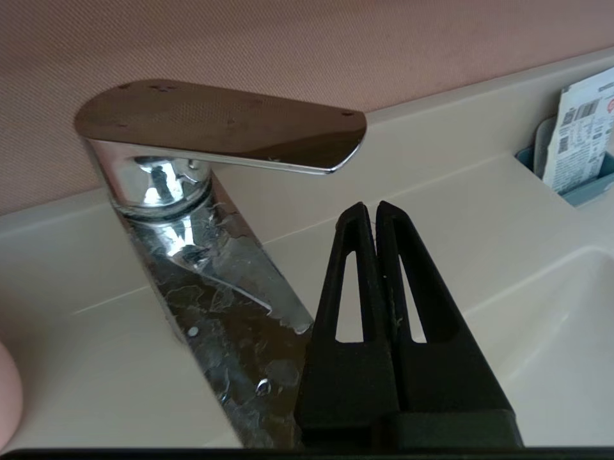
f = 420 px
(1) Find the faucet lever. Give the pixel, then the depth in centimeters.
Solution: (220, 125), 14.9 centimetres
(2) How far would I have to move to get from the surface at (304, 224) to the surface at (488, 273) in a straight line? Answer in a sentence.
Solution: It comes to 14.9 centimetres.
